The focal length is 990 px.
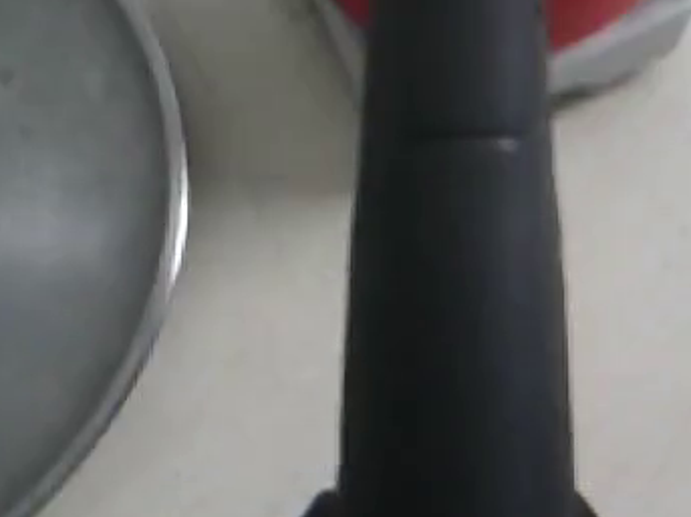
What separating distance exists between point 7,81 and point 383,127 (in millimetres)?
196

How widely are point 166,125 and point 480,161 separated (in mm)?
170

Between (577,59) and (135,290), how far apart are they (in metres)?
0.12

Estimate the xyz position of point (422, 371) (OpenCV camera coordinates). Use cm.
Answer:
(0.6, 0.9, 7.6)

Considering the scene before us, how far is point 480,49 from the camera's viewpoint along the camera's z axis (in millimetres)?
84

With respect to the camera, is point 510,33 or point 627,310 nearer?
point 510,33

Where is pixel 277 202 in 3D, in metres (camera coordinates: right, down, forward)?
(-0.017, -0.014, 0.252)

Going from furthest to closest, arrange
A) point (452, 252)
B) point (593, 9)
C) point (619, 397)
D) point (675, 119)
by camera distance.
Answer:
1. point (675, 119)
2. point (619, 397)
3. point (593, 9)
4. point (452, 252)

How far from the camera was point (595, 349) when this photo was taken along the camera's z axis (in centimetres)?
23.8

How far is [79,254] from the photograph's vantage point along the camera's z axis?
241 millimetres

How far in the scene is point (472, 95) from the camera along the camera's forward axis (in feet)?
0.27

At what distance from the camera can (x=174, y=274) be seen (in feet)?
0.76

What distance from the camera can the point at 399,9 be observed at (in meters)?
0.09

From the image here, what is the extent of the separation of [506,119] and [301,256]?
16.7 cm

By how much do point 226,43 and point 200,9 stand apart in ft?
0.04

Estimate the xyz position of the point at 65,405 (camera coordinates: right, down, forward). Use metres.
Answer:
(-0.061, 0.033, 0.227)

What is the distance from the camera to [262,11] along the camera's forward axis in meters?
0.27

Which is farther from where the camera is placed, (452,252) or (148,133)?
(148,133)

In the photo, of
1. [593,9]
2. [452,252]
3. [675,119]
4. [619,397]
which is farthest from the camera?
[675,119]

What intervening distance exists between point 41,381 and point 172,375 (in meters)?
0.03

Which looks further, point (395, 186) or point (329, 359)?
point (329, 359)

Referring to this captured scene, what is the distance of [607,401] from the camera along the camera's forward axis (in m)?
0.23

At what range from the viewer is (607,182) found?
251mm
